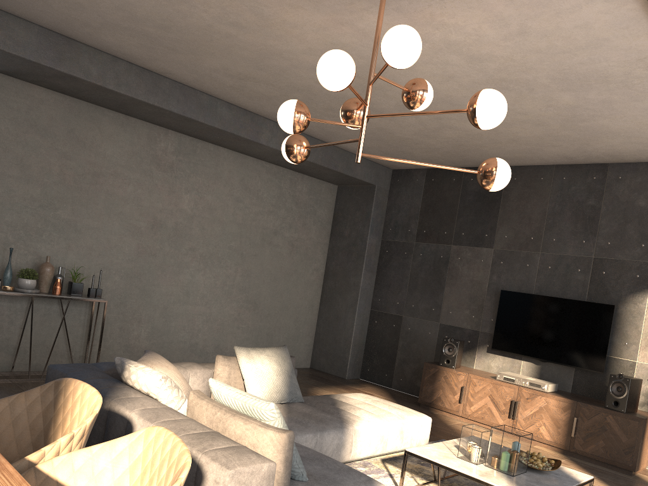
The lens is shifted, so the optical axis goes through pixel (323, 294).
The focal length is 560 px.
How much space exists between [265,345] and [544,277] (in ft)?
12.1

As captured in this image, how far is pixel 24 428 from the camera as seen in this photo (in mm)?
2212

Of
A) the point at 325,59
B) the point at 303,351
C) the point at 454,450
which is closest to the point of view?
the point at 325,59

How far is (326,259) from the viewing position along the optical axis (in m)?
8.34

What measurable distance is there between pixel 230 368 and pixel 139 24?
2681 mm

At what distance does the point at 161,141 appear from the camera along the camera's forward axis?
245 inches

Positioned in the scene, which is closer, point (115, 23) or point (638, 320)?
point (115, 23)

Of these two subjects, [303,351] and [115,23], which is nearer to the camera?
[115,23]

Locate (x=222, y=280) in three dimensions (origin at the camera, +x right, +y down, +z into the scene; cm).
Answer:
(-128, -17, 706)

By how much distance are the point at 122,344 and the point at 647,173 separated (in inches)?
231

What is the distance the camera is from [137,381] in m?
3.12

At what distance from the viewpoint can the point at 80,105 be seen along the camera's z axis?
556 cm

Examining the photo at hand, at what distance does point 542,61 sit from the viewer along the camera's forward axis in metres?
3.80

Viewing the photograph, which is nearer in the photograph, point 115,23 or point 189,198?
point 115,23

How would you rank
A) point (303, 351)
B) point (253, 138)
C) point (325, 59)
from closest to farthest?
point (325, 59) → point (253, 138) → point (303, 351)

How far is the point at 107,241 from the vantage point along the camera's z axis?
594cm

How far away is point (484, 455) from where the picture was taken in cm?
372

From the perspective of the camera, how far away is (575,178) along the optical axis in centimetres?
622

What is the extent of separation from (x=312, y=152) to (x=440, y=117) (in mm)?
1978

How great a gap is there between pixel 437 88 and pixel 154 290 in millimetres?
3781

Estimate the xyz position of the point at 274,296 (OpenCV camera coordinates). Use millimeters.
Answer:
(-685, 31, 7712)

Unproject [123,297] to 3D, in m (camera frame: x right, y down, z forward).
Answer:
(-2.20, 0.03, 6.15)

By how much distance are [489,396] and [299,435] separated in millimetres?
3157
